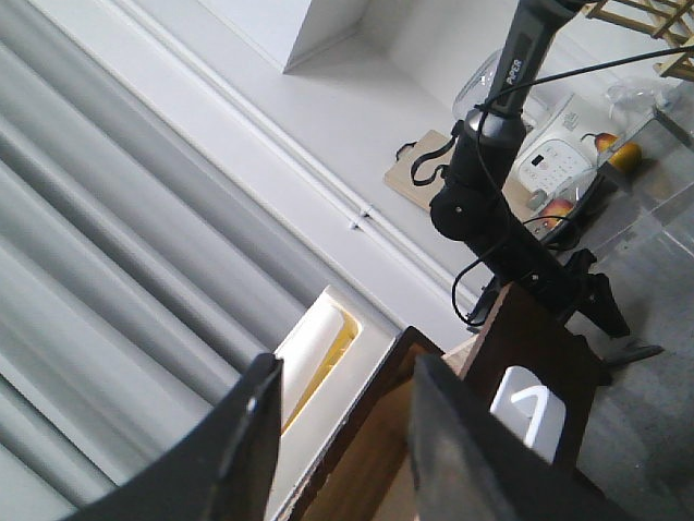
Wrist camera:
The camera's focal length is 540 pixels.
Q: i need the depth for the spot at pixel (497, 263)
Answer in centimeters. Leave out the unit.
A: 54.2
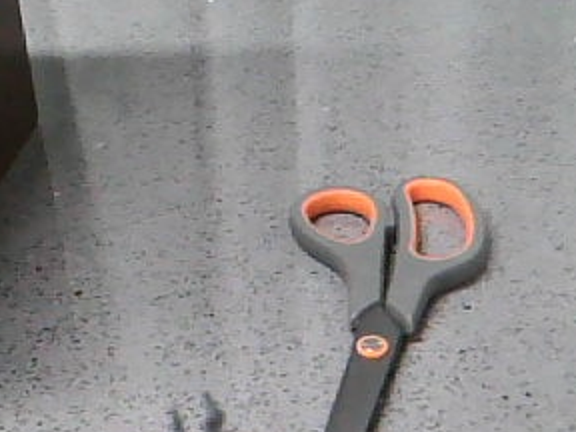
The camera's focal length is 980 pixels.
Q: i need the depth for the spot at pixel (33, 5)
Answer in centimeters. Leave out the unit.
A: 67.7
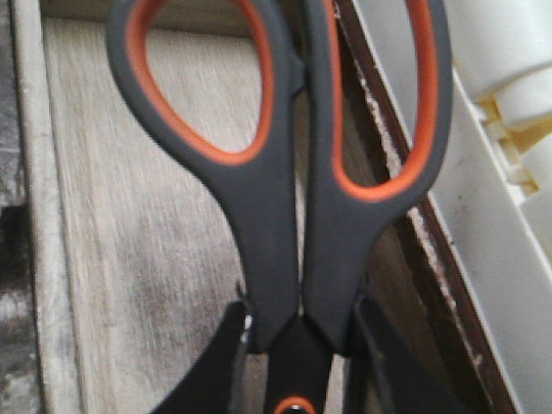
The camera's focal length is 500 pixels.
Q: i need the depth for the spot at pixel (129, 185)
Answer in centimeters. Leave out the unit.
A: 21.5
